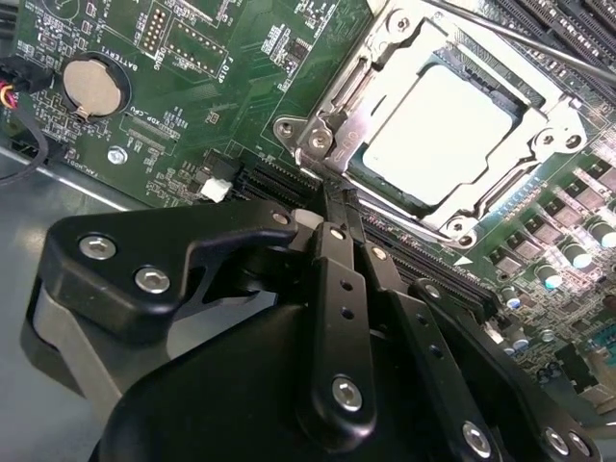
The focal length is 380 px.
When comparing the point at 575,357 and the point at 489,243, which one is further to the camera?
the point at 575,357

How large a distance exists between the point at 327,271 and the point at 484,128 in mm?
85

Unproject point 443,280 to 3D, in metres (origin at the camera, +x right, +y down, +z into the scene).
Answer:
(0.065, 0.024, 0.182)

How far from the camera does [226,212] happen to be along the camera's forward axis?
0.333 ft

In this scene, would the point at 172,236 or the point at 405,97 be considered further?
the point at 405,97

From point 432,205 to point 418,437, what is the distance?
10.4cm

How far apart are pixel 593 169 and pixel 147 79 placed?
0.567ft

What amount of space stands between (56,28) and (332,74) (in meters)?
0.095

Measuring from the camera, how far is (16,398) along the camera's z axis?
0.802 ft

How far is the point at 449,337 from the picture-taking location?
105mm

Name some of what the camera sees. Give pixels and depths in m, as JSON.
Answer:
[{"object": "silvery cpu cover", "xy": [351, 126], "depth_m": 0.137}, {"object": "thin metal lever rod", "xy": [539, 43], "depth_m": 0.124}, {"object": "coin battery", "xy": [92, 86], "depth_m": 0.133}]

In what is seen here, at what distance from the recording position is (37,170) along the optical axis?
14.9 cm

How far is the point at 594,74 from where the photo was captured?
5.08 inches

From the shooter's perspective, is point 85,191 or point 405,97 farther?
point 85,191

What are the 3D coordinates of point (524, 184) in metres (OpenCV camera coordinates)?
(0.089, -0.018, 0.154)

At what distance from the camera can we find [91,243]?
0.071 meters

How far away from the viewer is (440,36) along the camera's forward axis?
0.394 feet

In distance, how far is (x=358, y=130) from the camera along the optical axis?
0.137 meters
